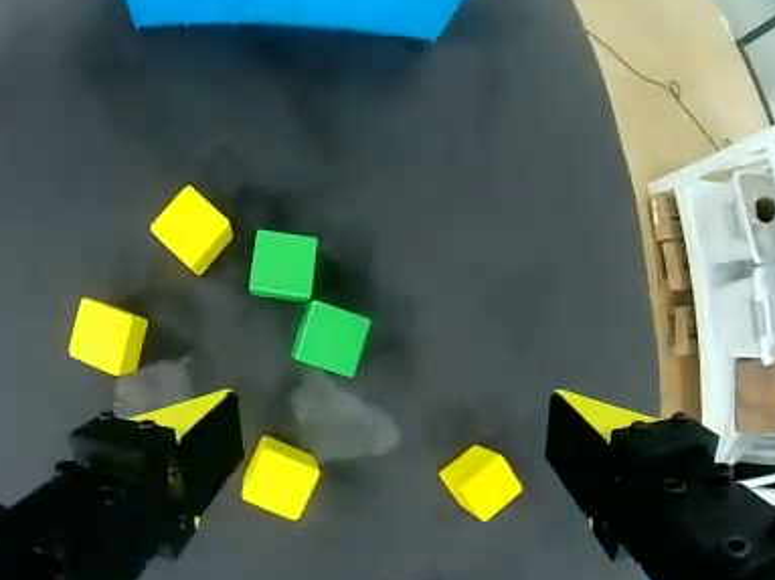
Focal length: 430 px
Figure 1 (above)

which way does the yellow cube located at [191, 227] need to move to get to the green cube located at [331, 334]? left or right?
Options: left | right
right

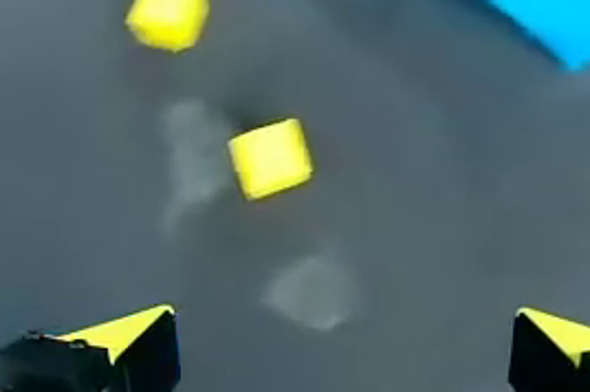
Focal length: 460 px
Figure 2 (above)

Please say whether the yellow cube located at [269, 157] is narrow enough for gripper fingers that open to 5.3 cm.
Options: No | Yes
Yes

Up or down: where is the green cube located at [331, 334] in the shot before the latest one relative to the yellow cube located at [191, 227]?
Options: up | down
down

